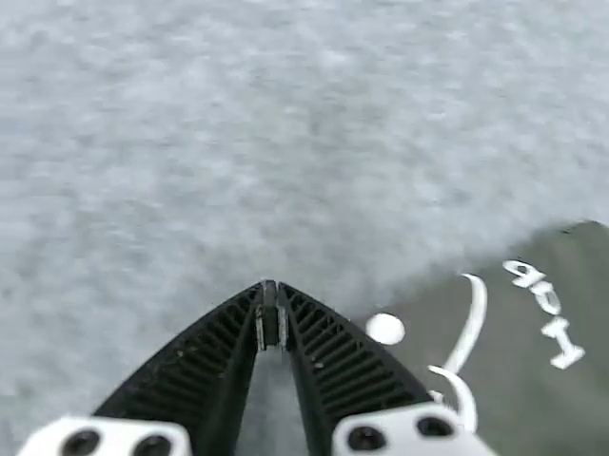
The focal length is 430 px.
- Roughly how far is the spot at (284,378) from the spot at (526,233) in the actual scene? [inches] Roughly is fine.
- roughly 6 in
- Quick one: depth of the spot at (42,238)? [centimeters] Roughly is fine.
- The spot at (42,238) sits about 14 cm away.
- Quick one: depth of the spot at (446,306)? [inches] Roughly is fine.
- Roughly 6 in from the viewpoint.
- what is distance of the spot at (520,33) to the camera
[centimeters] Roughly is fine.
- Roughly 26 cm from the viewpoint.
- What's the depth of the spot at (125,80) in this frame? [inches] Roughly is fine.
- Somewhere near 6 in.
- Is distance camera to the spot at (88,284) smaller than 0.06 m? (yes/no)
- no
